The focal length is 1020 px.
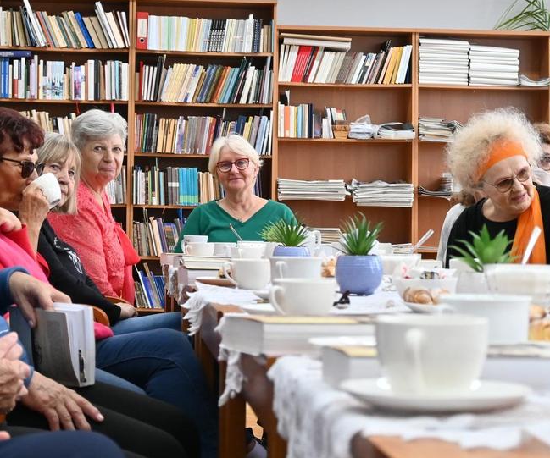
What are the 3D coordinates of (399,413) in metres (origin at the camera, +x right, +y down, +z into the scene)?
(0.10, 0.15, 0.83)

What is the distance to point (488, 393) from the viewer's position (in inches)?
32.9

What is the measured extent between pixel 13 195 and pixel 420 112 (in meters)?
3.69

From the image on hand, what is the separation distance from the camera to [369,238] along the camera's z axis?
1.99 m

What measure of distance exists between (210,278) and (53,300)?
1.30ft

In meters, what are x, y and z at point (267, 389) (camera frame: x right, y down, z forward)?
(-0.01, 0.18, 1.17)

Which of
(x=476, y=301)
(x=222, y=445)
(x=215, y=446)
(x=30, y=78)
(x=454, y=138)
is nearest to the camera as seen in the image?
(x=476, y=301)

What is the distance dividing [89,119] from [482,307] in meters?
3.65

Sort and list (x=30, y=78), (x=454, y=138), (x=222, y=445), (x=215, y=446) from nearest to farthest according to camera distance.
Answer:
(x=222, y=445) < (x=215, y=446) < (x=454, y=138) < (x=30, y=78)

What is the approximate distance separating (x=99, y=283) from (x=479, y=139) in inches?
60.0

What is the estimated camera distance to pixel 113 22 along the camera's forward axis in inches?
235

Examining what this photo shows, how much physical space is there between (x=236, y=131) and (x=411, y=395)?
5346mm

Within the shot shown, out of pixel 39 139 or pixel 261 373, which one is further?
pixel 39 139

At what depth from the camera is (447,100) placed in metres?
6.33

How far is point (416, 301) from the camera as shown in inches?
63.1

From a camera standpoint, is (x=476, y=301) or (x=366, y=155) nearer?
(x=476, y=301)

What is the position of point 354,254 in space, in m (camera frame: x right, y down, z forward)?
(0.16, 0.05, 2.01)

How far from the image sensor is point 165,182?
610 cm

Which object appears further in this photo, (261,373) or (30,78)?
(30,78)

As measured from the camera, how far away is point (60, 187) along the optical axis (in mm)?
3615

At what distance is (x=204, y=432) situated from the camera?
2.49 m

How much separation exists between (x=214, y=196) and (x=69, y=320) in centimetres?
406

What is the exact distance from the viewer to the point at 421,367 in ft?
2.74
